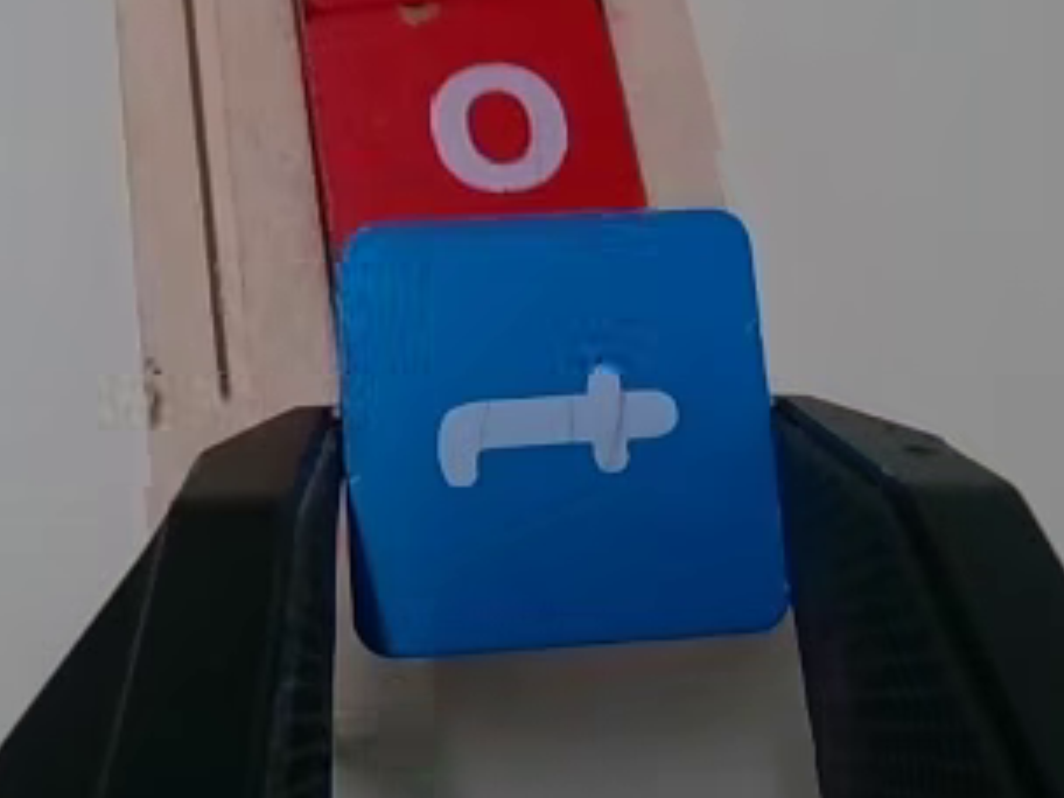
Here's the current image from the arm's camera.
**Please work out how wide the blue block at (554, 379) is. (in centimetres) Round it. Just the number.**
3

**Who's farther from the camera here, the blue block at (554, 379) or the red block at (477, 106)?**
red block

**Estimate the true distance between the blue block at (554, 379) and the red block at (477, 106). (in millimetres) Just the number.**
43

